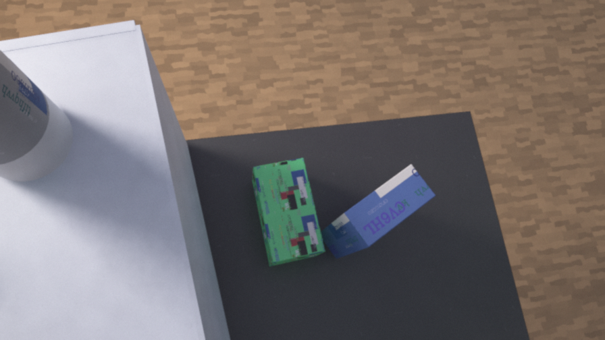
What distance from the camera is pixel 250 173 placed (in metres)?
0.62

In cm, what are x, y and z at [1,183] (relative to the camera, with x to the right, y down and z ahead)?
(-20.2, 0.9, 30.1)

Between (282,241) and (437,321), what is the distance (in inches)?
9.72

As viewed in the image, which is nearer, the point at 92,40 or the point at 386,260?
the point at 92,40

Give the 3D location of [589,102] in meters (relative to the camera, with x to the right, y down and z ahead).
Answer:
(1.097, -0.257, 1.710)

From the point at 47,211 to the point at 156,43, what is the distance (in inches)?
54.48

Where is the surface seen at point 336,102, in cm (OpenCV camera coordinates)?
(12.0, -23.7, 158.2)

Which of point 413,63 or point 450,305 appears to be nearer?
point 450,305

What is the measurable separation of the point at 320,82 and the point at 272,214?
1.12 metres

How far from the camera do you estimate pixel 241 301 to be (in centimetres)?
57.6

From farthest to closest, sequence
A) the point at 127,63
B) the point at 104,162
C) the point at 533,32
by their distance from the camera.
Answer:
the point at 533,32, the point at 127,63, the point at 104,162

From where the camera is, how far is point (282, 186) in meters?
0.55

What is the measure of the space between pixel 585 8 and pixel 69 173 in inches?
83.34

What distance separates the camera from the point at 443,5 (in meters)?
1.75

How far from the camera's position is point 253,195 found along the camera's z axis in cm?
61.5

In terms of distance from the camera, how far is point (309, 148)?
2.108ft

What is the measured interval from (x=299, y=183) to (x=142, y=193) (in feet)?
0.86

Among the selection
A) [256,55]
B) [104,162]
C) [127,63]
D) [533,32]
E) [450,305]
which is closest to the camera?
[104,162]

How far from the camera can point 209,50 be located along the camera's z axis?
157.6 cm

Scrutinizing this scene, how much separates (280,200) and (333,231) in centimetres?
7.4

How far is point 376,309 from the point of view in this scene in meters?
0.59

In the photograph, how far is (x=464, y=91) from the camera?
1.66 metres

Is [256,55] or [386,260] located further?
[256,55]
